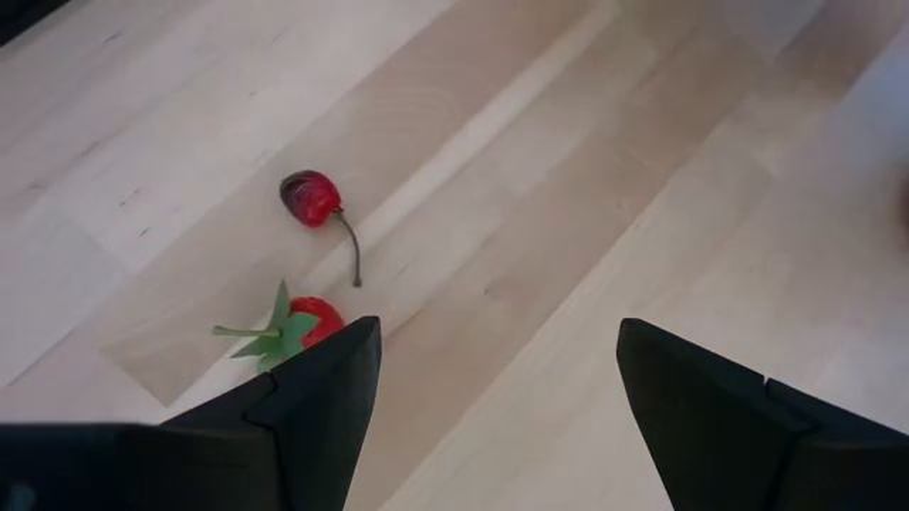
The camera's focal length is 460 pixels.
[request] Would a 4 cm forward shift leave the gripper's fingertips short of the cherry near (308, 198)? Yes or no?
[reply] Yes
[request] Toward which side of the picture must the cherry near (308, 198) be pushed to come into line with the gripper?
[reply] Right
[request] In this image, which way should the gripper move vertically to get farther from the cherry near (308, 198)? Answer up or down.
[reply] Down
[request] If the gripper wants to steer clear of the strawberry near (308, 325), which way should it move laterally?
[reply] Right
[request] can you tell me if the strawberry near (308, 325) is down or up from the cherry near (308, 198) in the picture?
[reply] Down
